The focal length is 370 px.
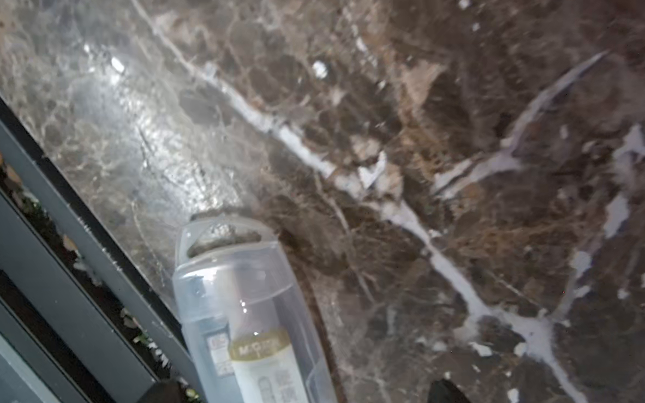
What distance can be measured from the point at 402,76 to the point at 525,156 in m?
0.053

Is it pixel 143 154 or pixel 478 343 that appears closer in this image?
pixel 143 154

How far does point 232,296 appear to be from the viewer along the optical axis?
0.124m

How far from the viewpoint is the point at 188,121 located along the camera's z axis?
0.130 metres

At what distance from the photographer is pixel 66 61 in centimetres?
12.4

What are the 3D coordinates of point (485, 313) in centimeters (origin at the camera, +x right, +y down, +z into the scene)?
(6.3, 4.1, 14.9)

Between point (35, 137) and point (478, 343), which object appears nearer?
point (35, 137)

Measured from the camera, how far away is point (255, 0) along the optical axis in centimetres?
12.3

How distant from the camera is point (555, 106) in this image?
0.135m

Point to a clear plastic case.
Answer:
(262, 362)

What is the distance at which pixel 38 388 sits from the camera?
14.4 centimetres

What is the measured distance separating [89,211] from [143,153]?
0.031 metres

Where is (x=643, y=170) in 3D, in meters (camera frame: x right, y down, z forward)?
(0.116, -0.011, 0.141)

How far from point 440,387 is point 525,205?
82 mm

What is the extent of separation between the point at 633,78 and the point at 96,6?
7.42 inches

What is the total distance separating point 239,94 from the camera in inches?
5.08

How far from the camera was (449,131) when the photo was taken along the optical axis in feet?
0.443

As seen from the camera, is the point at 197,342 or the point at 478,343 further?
the point at 478,343
